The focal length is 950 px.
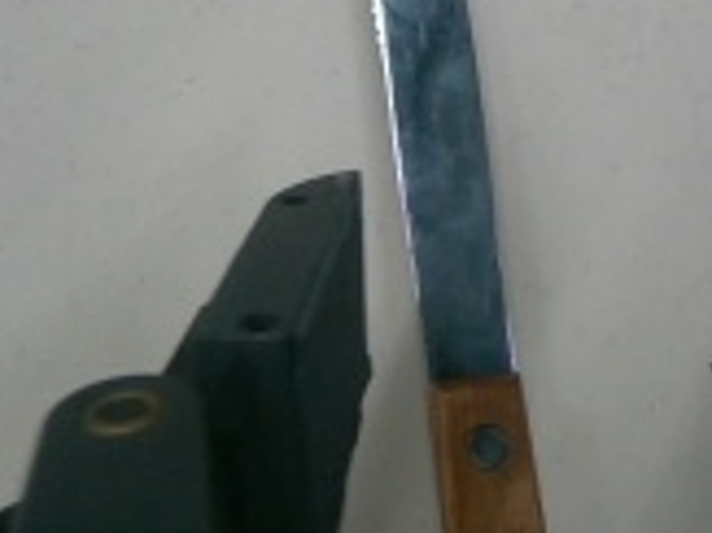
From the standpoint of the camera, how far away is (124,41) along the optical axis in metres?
0.16

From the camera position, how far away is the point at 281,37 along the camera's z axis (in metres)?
0.16

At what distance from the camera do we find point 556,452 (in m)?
0.15

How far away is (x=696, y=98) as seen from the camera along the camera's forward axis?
0.520 ft

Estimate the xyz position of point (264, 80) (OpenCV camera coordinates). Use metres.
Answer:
(-0.014, -0.030, 0.156)

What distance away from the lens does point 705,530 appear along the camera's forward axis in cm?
14.4

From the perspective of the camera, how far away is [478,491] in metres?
0.12

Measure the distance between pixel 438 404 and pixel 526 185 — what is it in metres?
0.04

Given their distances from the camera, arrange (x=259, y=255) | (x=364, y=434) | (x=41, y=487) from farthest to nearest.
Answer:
(x=364, y=434) > (x=259, y=255) > (x=41, y=487)

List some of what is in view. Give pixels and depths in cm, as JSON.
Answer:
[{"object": "knife", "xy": [434, 115], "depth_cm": 15.2}]

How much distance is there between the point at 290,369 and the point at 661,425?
91 millimetres

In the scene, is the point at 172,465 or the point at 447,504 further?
the point at 447,504

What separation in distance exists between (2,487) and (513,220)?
8.4cm

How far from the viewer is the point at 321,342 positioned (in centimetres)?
8.2

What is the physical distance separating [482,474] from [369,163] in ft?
0.18

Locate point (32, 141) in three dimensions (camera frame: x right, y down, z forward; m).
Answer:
(-0.049, -0.020, 0.152)

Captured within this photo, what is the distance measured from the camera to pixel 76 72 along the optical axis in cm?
15.5

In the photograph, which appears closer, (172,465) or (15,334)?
(172,465)
